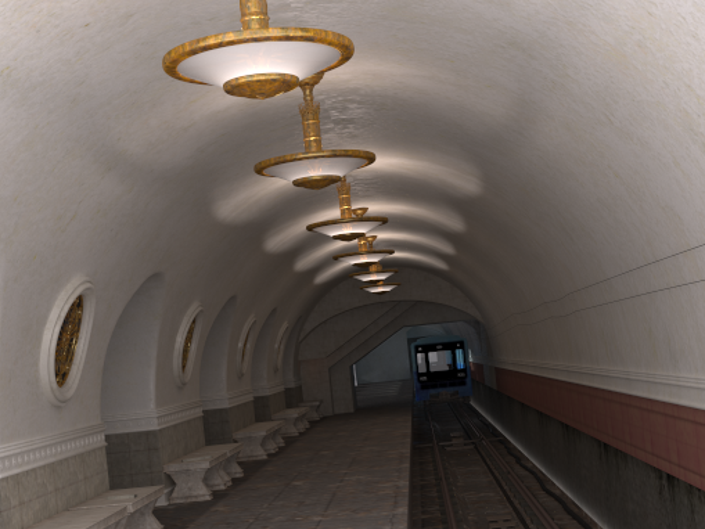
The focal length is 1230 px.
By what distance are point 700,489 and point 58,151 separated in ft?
19.6

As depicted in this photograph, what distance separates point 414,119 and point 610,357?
3.83 meters

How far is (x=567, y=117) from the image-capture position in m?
9.25

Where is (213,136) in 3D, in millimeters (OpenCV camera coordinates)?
(-1276, -1173, 11431)

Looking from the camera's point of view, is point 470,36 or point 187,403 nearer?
point 470,36

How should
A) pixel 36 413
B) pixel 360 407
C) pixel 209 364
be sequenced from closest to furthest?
pixel 36 413
pixel 209 364
pixel 360 407

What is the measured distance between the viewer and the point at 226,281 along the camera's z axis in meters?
18.8

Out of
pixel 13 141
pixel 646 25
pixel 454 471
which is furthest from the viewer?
pixel 454 471

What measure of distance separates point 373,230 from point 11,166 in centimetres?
1546

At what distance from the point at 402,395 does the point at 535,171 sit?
34.8 m

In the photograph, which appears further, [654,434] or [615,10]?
[654,434]

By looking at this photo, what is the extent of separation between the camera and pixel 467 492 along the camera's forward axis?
23.2 metres

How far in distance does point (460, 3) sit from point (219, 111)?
341 cm

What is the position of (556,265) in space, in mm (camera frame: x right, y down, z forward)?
(2545, 14, 15408)

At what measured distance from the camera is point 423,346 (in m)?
46.7

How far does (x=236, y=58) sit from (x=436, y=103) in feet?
16.5

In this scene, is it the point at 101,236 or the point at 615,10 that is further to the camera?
the point at 101,236

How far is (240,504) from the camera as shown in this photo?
14731mm

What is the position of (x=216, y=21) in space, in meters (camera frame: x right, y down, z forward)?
(-0.90, -1.61, 8.30)

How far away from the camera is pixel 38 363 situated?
35.2 feet

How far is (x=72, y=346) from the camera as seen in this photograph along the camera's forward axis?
38.3 ft

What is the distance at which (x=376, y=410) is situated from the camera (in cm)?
3586

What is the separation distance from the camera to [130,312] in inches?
603
